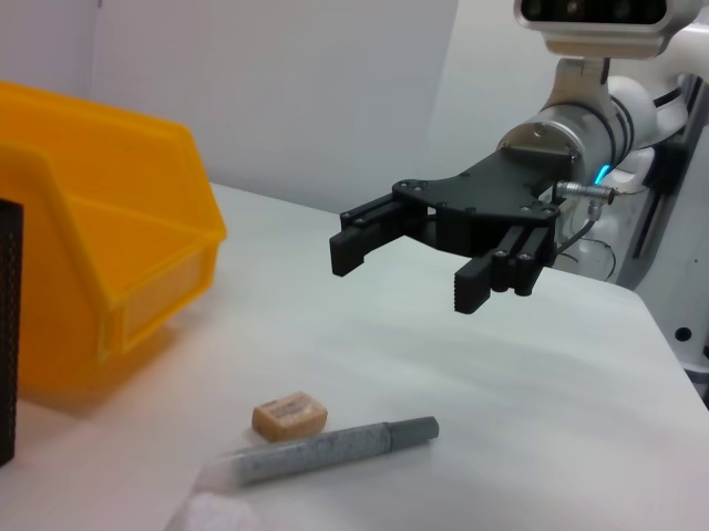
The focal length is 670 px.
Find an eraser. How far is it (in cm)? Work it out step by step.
Position in the image: (296, 415)
Opposite edges: (256, 430), (323, 407)
Apparent size = √((323 - 256)² + (430 - 407)²) = 71 px
True size ≈ 3.5 cm
Distance from the camera = focal length × true size / apparent size = 670 × 3.5 / 71 = 33.0 cm
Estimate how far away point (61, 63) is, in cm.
71.8
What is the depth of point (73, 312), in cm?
30.3
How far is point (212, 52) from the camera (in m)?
0.768
